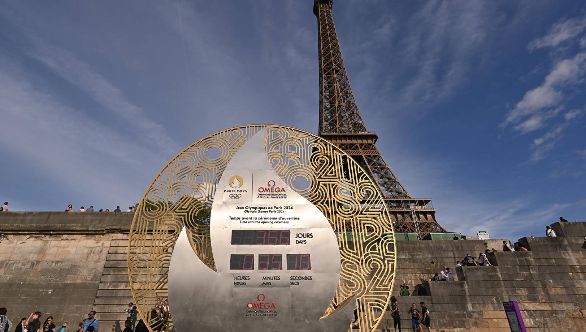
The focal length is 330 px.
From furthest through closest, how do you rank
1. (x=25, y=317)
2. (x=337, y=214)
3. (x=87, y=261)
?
(x=87, y=261) → (x=25, y=317) → (x=337, y=214)

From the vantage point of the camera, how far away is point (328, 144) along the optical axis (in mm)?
8326

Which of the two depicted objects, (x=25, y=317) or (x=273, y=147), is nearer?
(x=273, y=147)

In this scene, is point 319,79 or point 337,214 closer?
point 337,214

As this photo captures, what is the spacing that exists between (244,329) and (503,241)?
18279 mm

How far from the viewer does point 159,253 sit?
22.5 feet

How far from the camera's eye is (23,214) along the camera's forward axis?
1568cm

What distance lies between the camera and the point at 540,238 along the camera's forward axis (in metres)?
17.0

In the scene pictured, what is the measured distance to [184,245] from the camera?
20.6ft

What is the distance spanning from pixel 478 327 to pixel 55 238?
19910mm

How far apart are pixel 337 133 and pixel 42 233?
2918 centimetres

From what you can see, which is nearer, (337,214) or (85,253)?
(337,214)

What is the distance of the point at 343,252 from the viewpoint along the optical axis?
7.36m

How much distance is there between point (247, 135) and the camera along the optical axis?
25.4ft

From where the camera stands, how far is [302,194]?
717 centimetres

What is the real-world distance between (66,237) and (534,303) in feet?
72.4

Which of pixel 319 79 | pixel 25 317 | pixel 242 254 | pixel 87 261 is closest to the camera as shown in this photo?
pixel 242 254

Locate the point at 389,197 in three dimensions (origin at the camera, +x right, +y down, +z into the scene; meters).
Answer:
(9.81, 3.33, 34.58)

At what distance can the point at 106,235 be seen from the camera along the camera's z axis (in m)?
15.4

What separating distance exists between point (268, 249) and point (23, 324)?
860 centimetres

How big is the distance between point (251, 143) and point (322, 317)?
12.9 feet

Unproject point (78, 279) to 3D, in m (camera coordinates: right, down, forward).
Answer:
(-9.84, 5.17, 14.13)

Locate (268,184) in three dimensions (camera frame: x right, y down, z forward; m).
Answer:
(-0.54, 0.40, 7.05)
